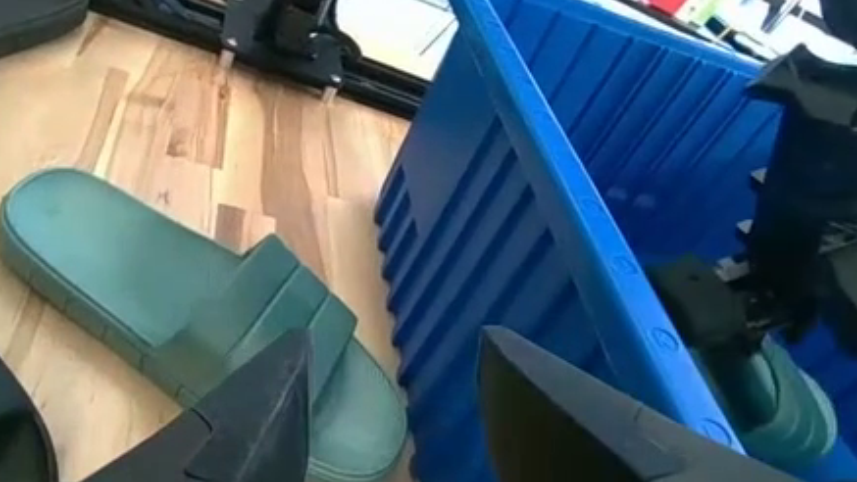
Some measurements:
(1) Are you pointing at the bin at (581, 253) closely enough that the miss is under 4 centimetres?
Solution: no
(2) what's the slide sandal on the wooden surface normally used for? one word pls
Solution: Footwear
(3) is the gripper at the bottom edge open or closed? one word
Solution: Open
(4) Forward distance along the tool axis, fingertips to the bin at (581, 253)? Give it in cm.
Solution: about 11.1 centimetres
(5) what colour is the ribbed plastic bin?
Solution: The bin is blue.
